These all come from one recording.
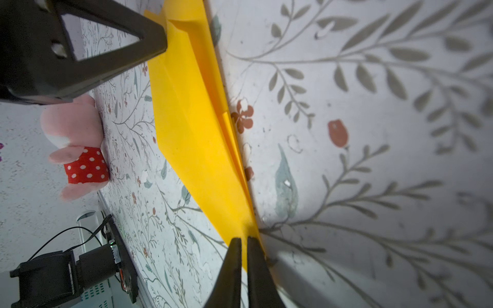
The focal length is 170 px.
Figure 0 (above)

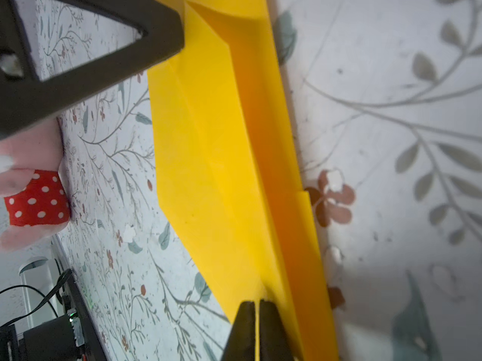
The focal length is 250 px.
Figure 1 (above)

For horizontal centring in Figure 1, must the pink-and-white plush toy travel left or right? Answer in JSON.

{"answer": "right"}

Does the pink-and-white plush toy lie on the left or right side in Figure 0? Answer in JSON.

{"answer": "left"}

